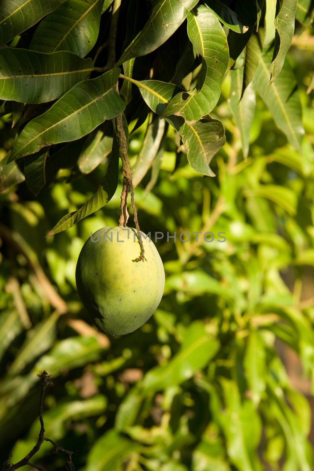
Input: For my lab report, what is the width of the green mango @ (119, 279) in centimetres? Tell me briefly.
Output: 9.2 centimetres wide.
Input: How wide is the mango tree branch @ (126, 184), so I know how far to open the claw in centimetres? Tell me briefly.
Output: About 1.0 centimetres across.
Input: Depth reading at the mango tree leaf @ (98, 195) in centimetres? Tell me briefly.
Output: 67.6 centimetres or so.
